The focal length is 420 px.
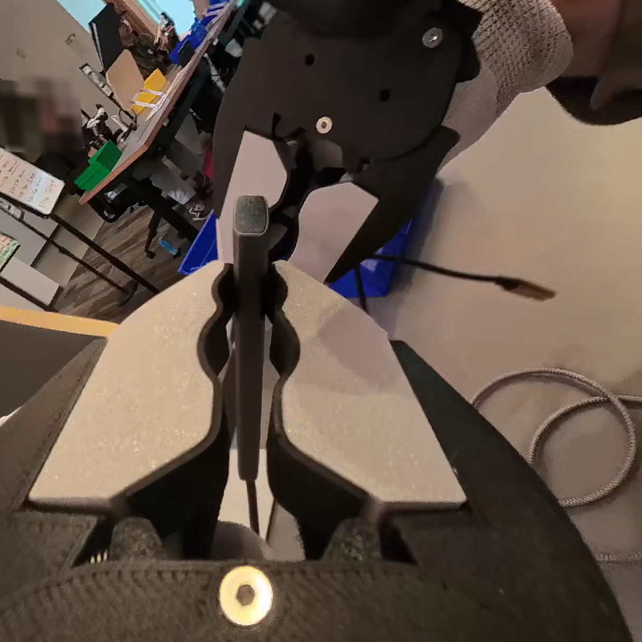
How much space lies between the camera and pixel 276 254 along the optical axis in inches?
7.44

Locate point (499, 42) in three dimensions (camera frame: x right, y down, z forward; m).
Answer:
(0.067, -0.109, 0.174)

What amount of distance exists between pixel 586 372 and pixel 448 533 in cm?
30.3

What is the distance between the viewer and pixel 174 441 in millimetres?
69

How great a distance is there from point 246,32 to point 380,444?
459.3 centimetres

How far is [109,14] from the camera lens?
206.3 cm

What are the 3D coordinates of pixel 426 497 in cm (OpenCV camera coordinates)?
(1.4, 2.6, 6.8)

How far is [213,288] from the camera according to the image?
0.349 feet

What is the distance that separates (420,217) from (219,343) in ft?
1.445

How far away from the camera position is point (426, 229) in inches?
18.99

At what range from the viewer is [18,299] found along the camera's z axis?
153.91 inches

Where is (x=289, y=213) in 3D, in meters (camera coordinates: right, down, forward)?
(-0.016, -0.050, 0.190)

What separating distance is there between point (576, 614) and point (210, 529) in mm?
273

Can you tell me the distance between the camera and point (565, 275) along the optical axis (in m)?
0.369

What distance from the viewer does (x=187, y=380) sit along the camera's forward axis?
0.080m

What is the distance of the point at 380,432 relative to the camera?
0.077m
